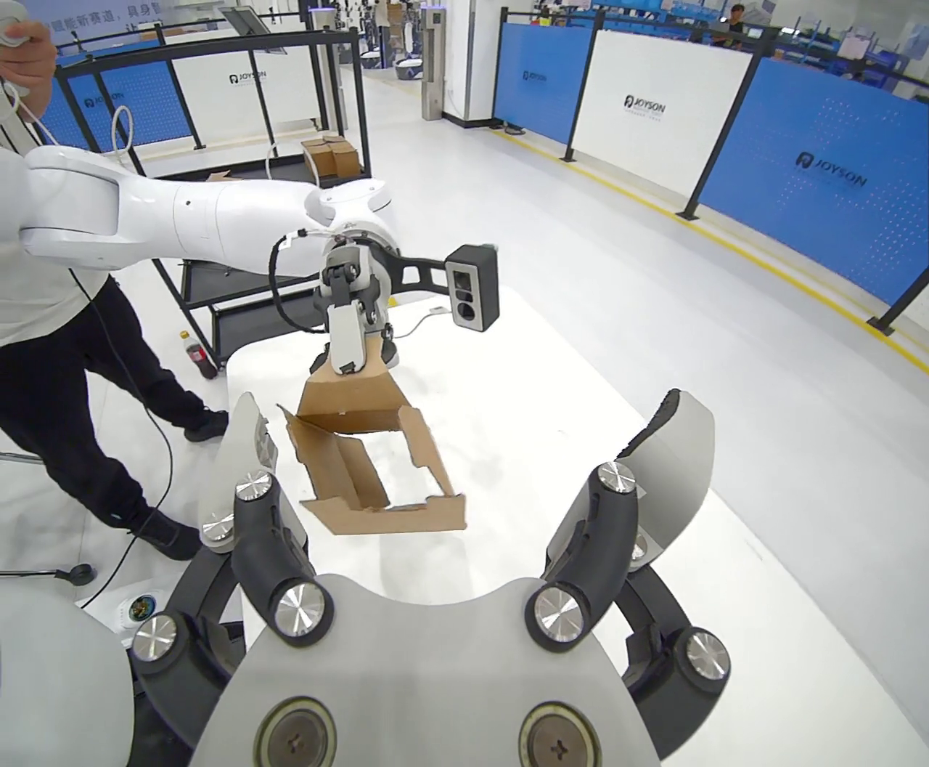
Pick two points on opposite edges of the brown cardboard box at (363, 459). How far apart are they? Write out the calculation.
True size ≈ 7.9 cm
Edge pixels: (313, 486), (427, 426)
Apparent size = √((427 − 313)² + (486 − 426)²) = 129 px
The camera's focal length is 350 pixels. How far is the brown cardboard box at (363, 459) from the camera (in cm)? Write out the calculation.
Distance = focal length × true size ÷ apparent size = 350 × 7.9 ÷ 129 = 21.4 cm
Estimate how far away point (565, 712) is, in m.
0.05
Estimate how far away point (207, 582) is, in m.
0.08
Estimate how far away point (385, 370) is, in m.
0.22
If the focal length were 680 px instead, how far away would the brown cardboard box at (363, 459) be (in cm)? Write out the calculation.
Distance = focal length × true size ÷ apparent size = 680 × 7.9 ÷ 129 = 41.6 cm
